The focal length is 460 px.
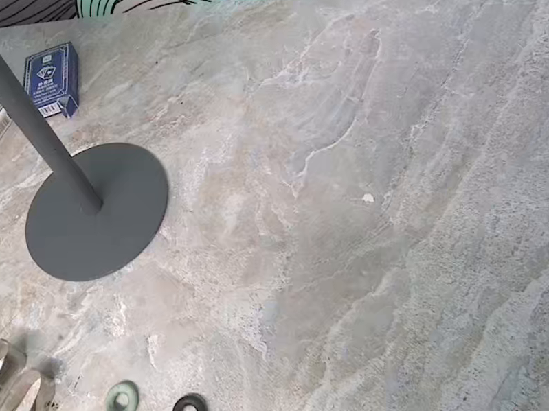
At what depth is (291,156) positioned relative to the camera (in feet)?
1.384

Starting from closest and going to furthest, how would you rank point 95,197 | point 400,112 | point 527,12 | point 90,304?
point 90,304, point 95,197, point 400,112, point 527,12

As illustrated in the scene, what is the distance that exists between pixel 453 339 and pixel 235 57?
0.323 m

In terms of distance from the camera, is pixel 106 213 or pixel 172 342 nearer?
pixel 172 342

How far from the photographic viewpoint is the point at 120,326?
34.4 cm

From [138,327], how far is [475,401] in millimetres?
223

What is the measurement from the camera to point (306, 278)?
35.7 centimetres

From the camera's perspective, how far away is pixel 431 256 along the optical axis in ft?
1.186

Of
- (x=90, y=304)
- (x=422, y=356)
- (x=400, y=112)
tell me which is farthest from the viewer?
(x=400, y=112)

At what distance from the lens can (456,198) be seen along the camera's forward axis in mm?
386

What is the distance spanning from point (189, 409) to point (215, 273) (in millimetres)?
99

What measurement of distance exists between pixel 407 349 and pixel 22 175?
0.380 metres

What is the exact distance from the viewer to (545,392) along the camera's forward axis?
309mm

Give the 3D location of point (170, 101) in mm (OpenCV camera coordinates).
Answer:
(-109, -101, 476)

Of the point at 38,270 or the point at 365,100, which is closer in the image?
the point at 38,270

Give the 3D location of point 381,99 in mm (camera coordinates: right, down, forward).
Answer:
(89, -86, 448)

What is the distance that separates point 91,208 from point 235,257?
0.140 meters

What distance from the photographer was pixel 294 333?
33.5 centimetres

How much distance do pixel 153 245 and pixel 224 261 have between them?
64 mm

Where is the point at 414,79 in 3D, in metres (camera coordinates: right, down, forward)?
(0.117, -0.103, 0.457)

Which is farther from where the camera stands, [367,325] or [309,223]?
[309,223]

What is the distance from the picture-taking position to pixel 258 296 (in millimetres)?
352

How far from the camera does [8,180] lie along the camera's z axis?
17.22 inches
